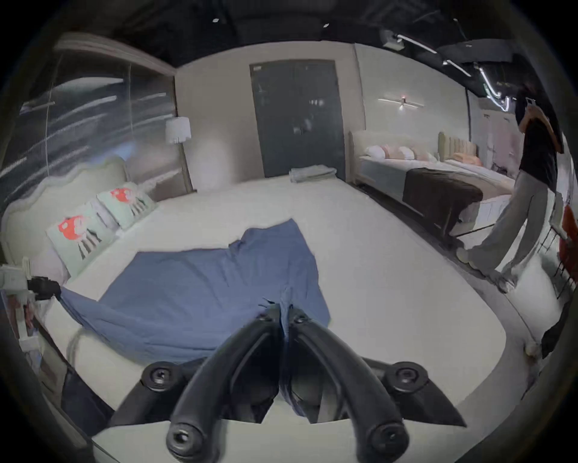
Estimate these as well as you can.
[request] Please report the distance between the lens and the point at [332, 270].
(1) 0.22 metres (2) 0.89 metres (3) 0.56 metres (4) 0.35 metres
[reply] 4
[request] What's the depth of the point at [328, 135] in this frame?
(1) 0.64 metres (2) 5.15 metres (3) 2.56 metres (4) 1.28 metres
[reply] 3
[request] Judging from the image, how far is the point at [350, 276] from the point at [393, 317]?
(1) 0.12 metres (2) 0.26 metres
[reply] 1
